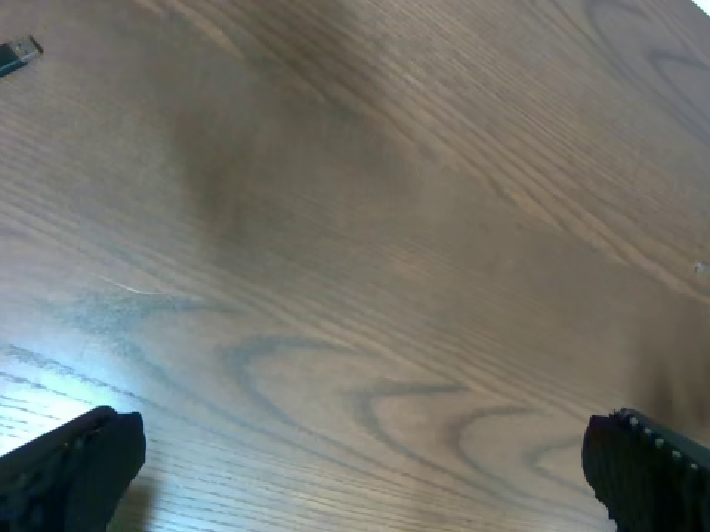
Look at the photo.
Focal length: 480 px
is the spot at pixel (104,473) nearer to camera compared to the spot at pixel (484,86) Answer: yes
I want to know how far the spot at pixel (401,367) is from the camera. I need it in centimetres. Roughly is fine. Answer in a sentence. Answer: It's roughly 41 cm from the lens.
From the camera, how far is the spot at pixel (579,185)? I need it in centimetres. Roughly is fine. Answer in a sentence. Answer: The depth is 49 cm.
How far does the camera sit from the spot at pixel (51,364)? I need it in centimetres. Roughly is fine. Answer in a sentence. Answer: It's 32 cm away.
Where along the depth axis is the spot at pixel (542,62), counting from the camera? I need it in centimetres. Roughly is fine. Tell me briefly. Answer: Close to 48 cm.
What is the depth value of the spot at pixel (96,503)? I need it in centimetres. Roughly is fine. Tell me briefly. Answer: Estimated at 9 cm.
